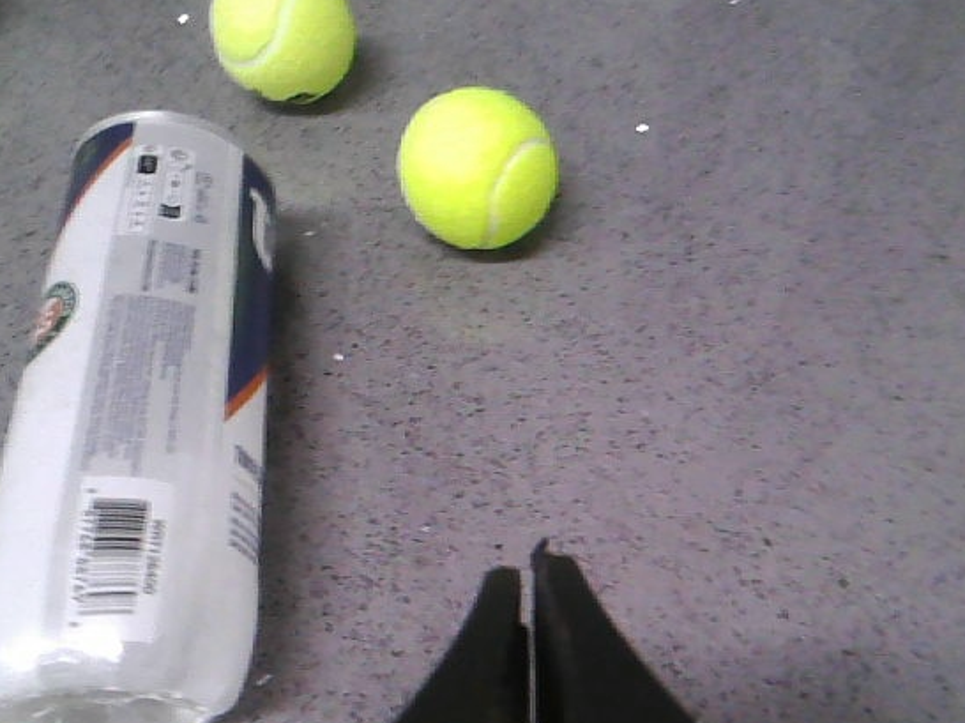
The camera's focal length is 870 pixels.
Is the breadth of the tennis ball at pixel (x=476, y=163) smaller than 0.027 meters? (Y/N) N
From where this photo was taken, how far away is the tennis ball at pixel (x=476, y=163)? [m] 0.346 meters
